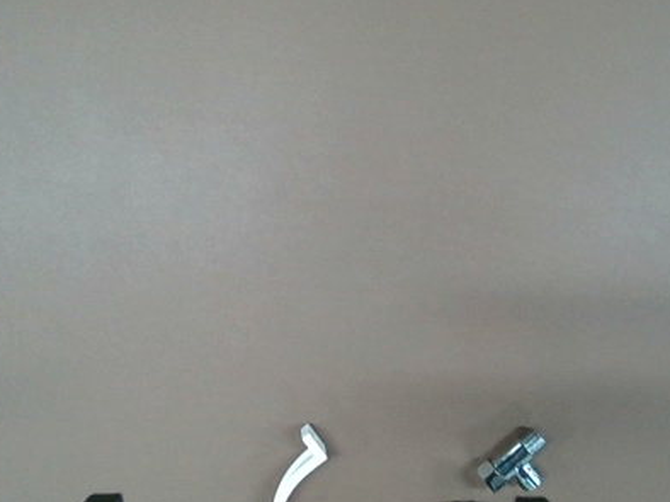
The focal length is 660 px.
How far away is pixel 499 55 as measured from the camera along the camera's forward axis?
20.43 inches

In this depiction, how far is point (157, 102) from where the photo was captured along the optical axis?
52.4cm

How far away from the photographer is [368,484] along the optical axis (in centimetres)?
52.8

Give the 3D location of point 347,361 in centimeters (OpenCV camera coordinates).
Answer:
(1.0, 8.9, 52.6)

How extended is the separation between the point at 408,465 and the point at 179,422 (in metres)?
0.189

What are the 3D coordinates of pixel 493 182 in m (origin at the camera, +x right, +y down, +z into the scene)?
(0.126, -0.054, 0.521)

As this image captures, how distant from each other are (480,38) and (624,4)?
0.386ft

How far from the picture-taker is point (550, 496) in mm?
526

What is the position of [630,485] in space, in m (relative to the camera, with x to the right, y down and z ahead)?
(0.245, 0.194, 0.525)

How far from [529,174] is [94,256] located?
1.149 feet

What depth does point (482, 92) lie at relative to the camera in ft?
1.705

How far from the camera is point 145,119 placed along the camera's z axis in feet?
1.719

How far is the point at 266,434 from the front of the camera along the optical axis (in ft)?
1.734

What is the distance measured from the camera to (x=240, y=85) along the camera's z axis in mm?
522

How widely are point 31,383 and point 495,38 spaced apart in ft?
1.505

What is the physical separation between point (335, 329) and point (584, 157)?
24.0 cm

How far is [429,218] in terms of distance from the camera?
52.3 cm

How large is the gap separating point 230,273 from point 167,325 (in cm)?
6.6
